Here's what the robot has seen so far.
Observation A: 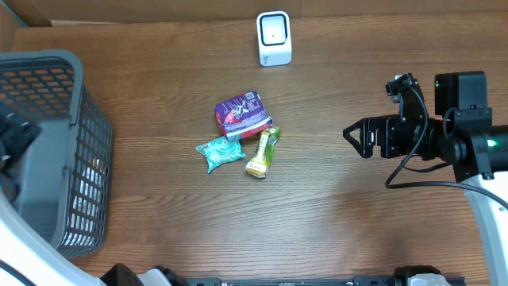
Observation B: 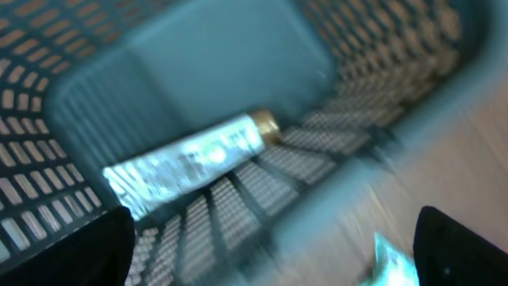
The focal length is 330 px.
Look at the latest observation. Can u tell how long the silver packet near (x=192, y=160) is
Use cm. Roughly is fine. about 22 cm
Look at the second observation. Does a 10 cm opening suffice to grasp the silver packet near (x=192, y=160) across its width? yes
